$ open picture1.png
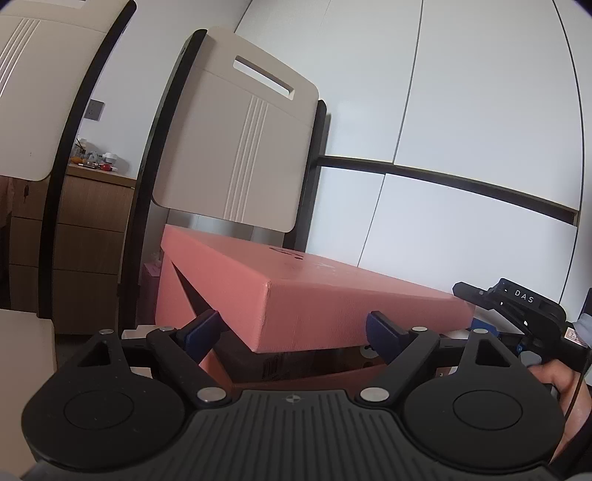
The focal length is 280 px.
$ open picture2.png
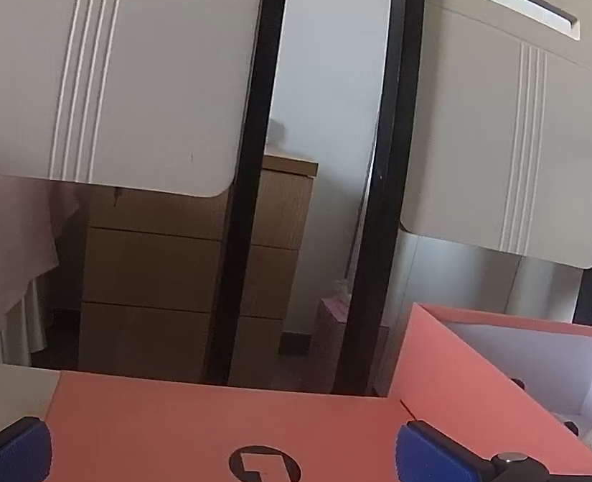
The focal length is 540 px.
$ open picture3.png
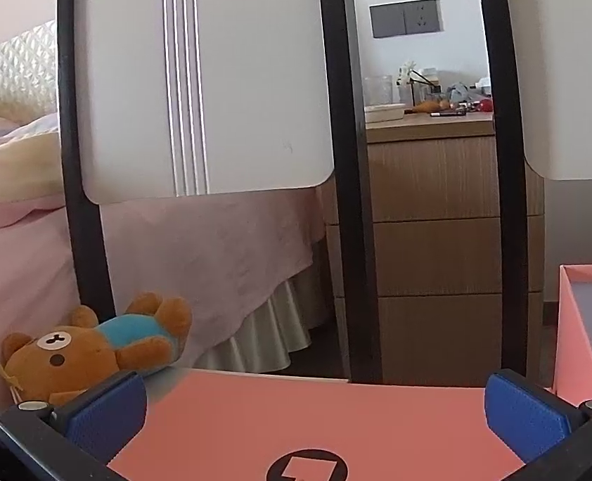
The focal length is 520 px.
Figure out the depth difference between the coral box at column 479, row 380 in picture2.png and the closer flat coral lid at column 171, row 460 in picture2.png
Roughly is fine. About 6cm
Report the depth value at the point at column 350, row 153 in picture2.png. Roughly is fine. About 147cm
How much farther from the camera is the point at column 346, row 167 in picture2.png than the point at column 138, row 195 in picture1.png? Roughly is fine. 114cm
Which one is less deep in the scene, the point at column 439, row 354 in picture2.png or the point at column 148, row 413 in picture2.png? The point at column 148, row 413 in picture2.png
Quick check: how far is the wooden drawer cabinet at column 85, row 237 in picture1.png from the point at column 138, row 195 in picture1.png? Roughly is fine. About 55cm
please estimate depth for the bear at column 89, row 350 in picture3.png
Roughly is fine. About 46cm
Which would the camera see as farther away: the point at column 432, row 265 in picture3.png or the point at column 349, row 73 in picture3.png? The point at column 432, row 265 in picture3.png
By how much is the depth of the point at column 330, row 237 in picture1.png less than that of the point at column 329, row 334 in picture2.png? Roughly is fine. 72cm
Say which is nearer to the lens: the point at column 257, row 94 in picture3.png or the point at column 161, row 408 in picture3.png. The point at column 161, row 408 in picture3.png
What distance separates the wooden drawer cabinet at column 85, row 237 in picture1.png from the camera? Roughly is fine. About 68cm
